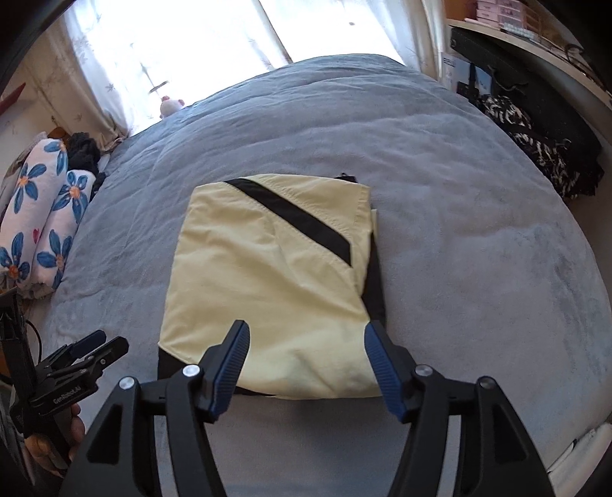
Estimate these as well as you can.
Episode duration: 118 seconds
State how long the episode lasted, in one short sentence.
The episode lasted 118 seconds.
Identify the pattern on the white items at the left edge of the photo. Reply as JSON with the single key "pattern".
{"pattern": "blue flowers"}
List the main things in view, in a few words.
Folded fabric item, bed-like surface, cushions, curtains, shelf, gripper
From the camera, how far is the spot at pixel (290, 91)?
61.2 cm
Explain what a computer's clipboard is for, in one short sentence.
It temporarily holds copied or cut data so that it can be pasted elsewhere.
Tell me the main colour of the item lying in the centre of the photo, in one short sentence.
It is mainly pale yellow.
